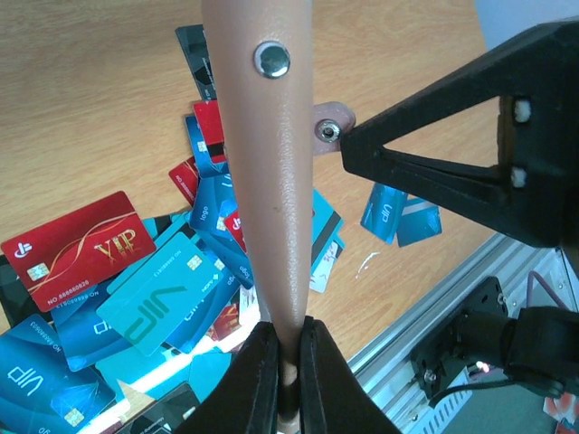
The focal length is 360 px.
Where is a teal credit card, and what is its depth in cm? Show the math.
Position in the image: (175, 279)
Opposite edges: (121, 334), (202, 253)
Size in the image = sqrt((202 - 121)**2 + (334 - 253)**2) = 115 px
Real size ~ 8.5 cm
Depth = focal length * real size / size in the image = 360 * 8.5 / 115 = 26.6 cm
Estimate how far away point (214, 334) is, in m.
0.302
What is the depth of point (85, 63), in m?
0.263
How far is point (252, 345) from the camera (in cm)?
7.6
